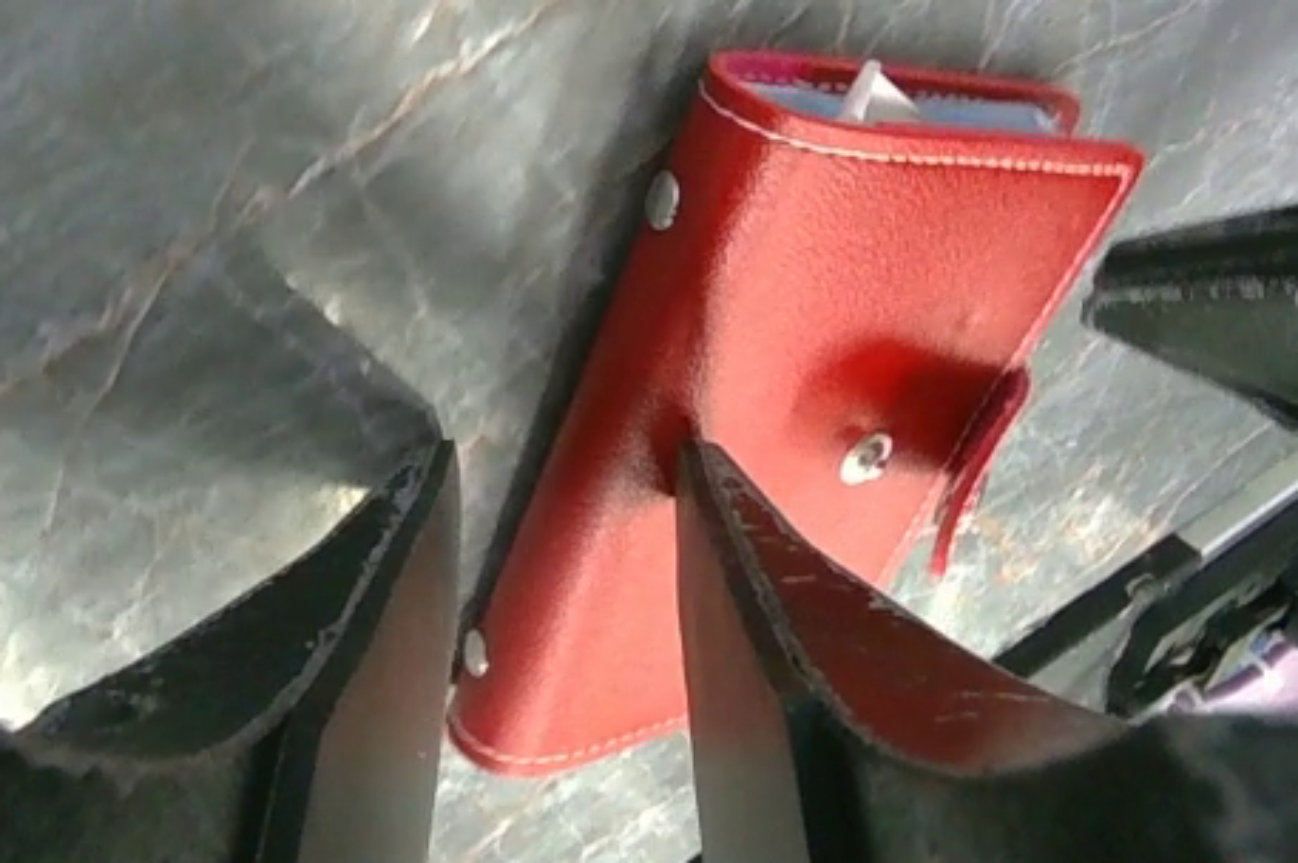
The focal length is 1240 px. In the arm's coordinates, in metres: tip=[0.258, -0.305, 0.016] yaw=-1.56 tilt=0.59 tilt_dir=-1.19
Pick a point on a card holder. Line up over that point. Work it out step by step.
Card holder: at (856, 259)
Spot straight below the gripper: (544, 444)
Error right in the image ~ 0.036 m
Error up in the image ~ 0.022 m
Image right, in the arm's axes = (cos(yaw), sin(yaw)) = (cos(-1.56), sin(-1.56)) = (0.011, -1.000)
Image up, in the arm's axes = (-sin(yaw), cos(yaw)) = (1.000, 0.011)
Move = error right * image right + error up * image up = 0.036 * (0.011, -1.000) + 0.022 * (1.000, 0.011) = (0.022, -0.036) m
Target = tip + move = (0.258, -0.305) + (0.022, -0.036) = (0.280, -0.341) m
Length of the move = sqrt(0.022**2 + (-0.036)**2) = 0.042 m
Already lined up (within 0.02 m)? 0.042 >= 0.02, so no
